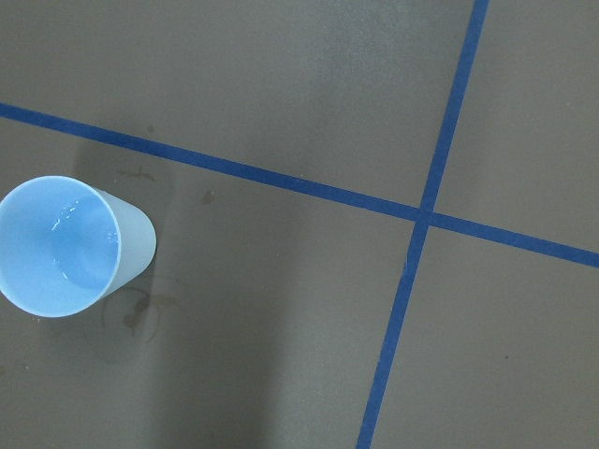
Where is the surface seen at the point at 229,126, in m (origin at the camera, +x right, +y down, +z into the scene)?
(-0.050, -0.069, 0.312)

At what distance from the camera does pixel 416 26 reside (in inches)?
12.05

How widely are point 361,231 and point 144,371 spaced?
189 millimetres

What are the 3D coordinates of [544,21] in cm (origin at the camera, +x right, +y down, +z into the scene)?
(17.2, -14.2, 30.3)

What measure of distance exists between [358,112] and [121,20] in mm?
185

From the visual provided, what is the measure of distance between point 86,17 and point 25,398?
0.286 metres

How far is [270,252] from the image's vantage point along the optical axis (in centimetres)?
31.2

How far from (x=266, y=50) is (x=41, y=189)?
174 mm

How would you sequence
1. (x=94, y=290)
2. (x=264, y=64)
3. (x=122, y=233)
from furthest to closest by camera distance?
(x=264, y=64) > (x=94, y=290) > (x=122, y=233)

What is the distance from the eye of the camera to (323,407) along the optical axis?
0.313 meters

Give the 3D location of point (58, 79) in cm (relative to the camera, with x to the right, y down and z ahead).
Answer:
(-17.7, -10.6, 31.6)

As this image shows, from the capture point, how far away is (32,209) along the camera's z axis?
25.8 centimetres

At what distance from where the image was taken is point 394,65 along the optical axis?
1.007 ft

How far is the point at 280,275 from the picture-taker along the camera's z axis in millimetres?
312

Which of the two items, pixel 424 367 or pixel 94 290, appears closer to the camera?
pixel 94 290

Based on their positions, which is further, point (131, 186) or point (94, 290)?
point (131, 186)

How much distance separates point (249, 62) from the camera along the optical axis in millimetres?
310

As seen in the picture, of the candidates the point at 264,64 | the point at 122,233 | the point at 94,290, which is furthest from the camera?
the point at 264,64

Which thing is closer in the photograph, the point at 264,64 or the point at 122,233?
the point at 122,233

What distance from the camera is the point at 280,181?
311 millimetres

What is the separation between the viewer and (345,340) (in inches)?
12.26

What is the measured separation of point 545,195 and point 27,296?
1.112ft

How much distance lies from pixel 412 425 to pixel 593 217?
196 millimetres
